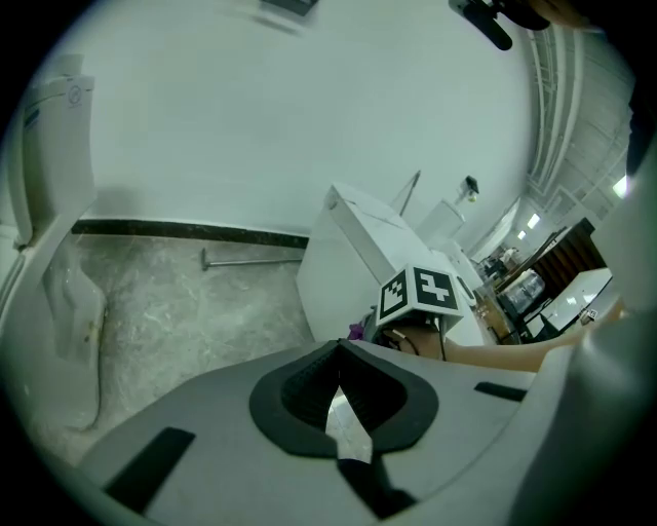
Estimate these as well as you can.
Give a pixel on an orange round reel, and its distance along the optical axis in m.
This photo doesn't show any orange round reel.
